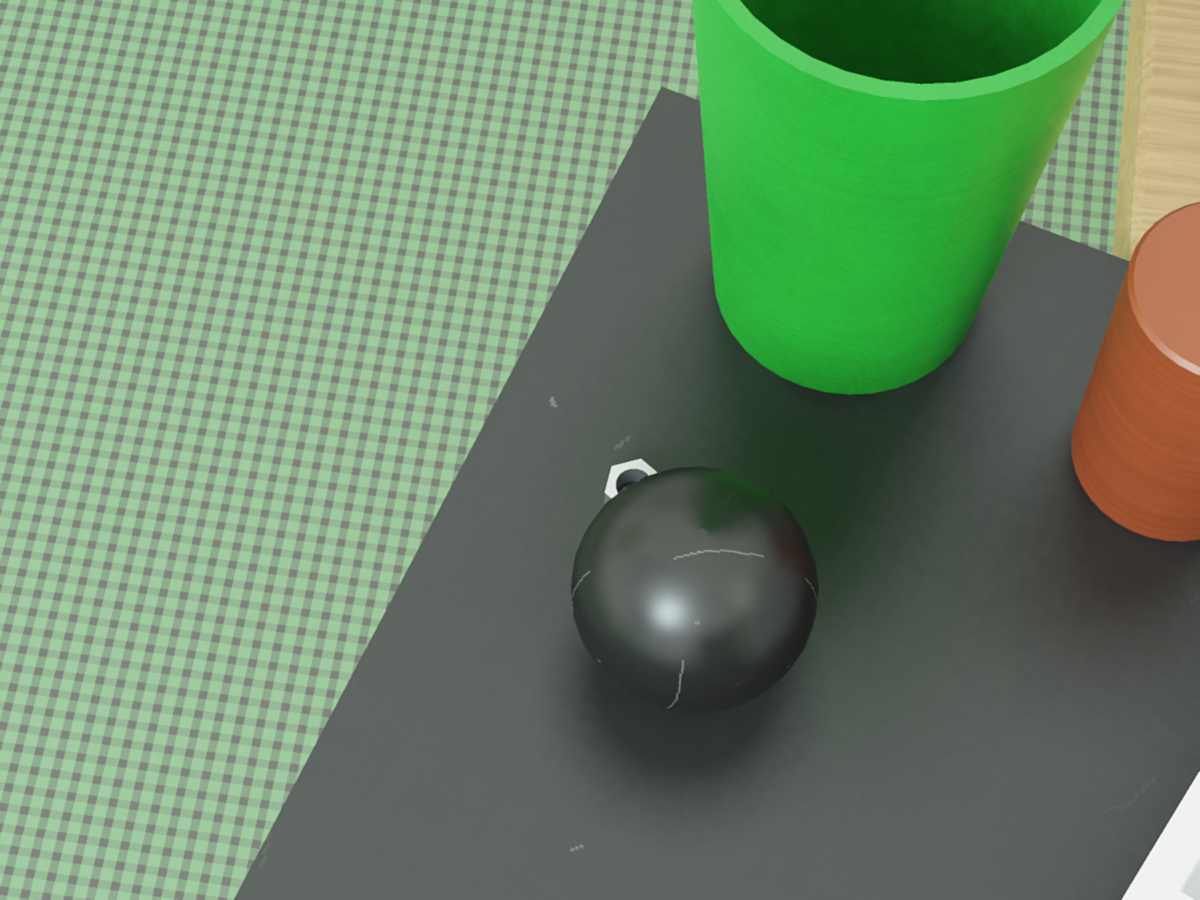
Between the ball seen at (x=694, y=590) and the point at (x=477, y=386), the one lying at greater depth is the point at (x=477, y=386).
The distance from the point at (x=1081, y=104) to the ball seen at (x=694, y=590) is 876 millimetres.
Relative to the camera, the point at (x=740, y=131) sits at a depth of 485 millimetres.
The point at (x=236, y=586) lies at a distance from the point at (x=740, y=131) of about 743 millimetres.
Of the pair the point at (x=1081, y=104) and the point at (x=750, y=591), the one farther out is the point at (x=1081, y=104).
